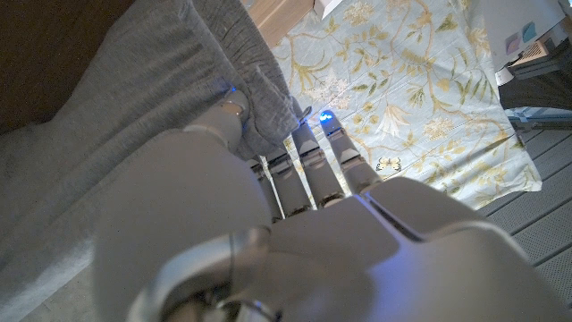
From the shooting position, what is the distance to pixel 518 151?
656 mm

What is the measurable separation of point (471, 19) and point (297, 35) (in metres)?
0.523

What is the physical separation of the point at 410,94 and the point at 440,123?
0.134 meters

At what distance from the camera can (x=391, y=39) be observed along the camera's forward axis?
0.641 metres

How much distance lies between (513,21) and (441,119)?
1.141m

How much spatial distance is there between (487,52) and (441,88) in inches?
6.19

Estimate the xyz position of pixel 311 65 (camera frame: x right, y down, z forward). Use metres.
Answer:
(0.099, -0.304, 0.665)

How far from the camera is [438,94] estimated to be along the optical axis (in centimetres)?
64.9

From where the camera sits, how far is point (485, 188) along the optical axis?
675 millimetres

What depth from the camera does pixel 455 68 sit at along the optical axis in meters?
0.635

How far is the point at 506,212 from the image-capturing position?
32.07 inches

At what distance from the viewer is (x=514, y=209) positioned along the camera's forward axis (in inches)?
31.95

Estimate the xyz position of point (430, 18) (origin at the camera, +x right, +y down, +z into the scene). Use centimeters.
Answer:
(45.8, -41.7, 61.7)

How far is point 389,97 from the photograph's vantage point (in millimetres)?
661

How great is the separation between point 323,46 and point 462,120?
505mm

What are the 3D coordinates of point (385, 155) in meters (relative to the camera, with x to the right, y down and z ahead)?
(0.355, -0.033, 0.685)

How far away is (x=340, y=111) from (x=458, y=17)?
1.385 ft

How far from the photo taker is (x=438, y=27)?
61.8cm
